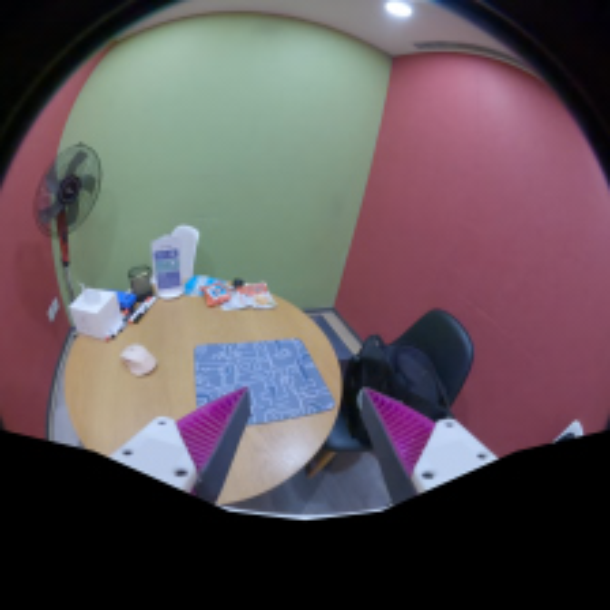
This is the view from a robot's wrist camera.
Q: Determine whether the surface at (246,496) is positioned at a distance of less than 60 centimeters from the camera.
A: Yes
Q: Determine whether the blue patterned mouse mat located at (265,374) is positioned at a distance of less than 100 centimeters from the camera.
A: Yes
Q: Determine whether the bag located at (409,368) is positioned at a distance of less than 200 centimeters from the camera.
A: Yes
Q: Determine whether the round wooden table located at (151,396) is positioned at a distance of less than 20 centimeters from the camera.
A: No
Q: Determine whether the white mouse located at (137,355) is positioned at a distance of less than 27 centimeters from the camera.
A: No
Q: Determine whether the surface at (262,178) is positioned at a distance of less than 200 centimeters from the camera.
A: Yes
